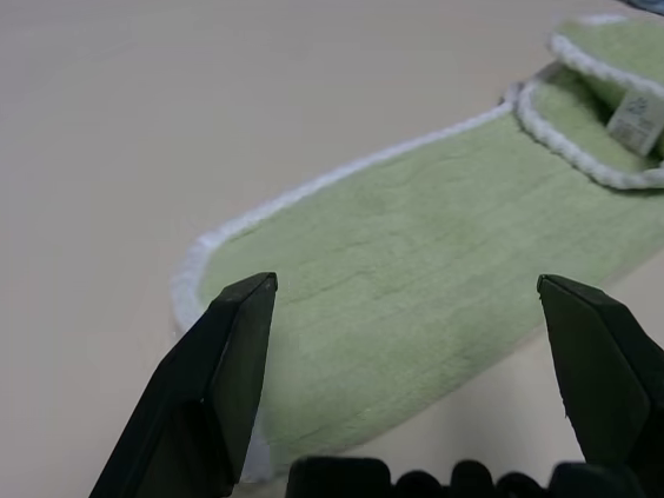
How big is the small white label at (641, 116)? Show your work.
True size ≈ 2.9 cm
Opposite edges: (624, 145), (654, 97)
Apparent size = √((654 - 624)² + (145 - 97)²) = 57 px
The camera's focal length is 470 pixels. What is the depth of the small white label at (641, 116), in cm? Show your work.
Distance = focal length × true size / apparent size = 470 × 2.9 / 57 = 23.9 cm
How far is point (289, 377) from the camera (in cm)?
16.6
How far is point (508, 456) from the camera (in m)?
0.154
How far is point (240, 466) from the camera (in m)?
0.087
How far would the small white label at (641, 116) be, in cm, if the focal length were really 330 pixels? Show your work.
Distance = focal length × true size / apparent size = 330 × 2.9 / 57 = 16.8 cm
